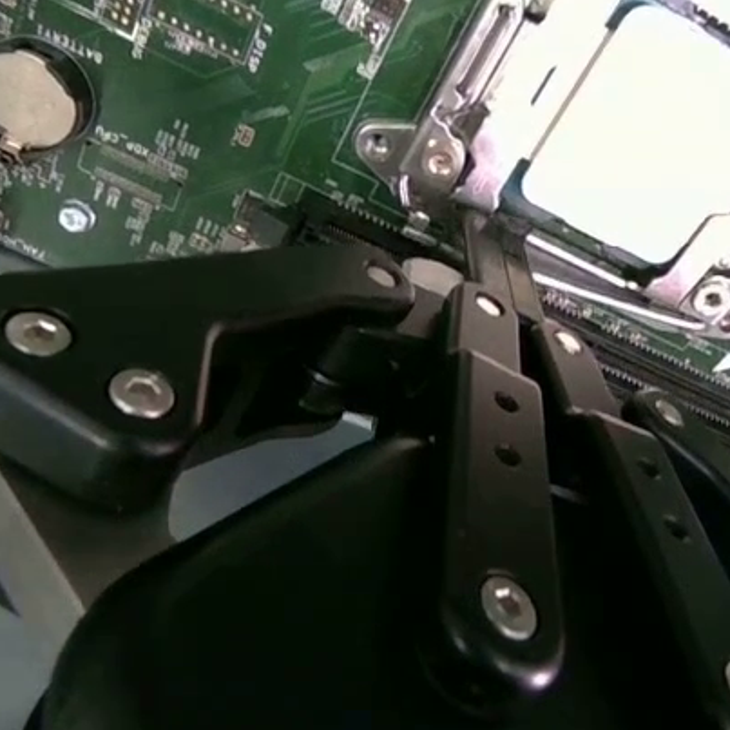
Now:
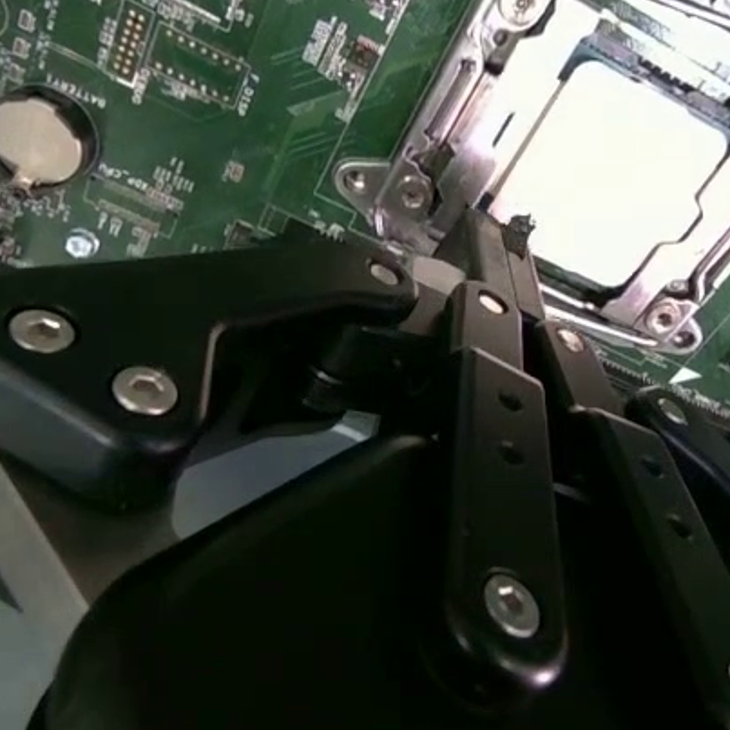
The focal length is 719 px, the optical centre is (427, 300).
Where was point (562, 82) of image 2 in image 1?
[610, 30]
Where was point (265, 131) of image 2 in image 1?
[278, 89]
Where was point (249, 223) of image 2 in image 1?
[259, 194]
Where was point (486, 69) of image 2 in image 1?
[526, 17]
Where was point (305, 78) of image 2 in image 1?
[323, 29]
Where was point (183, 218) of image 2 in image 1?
[188, 188]
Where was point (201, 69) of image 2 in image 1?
[209, 19]
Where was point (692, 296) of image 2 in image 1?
out of view
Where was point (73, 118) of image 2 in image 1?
[66, 74]
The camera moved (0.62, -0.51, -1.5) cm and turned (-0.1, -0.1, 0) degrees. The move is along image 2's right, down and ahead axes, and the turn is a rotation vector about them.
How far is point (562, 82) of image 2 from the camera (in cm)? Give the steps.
Same point in image 1: (610, 30)
Lens distortion: small
Corrected for the turn = (610, 30) rotated by (0.1, 0.1, 0) degrees = (611, 28)
Shift in y = 28 - 82 = -54 px
Pixels from centre = 28 - 300 = -272 px
Depth = (focal length * move down - pixels from centre * move ahead) / shift = (719 * (-0.51) - (-272) * (-1.5)) / (-54) = (-366.69 - 408) / (-54) = -774.69 / (-54) = 14.3 cm
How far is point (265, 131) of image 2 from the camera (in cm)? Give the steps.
Same point in image 1: (278, 89)
Lens distortion: small
Corrected for the turn = (278, 89) rotated by (0.1, 0.1, 0) degrees = (279, 88)
Shift in y = 88 - 131 = -43 px
Pixels from centre = 88 - 300 = -212 px
Depth = (focal length * move down - pixels from centre * move ahead) / shift = (719 * (-0.51) - (-212) * (-1.5)) / (-43) = (-366.69 - 318) / (-43) = -684.69 / (-43) = 15.9 cm
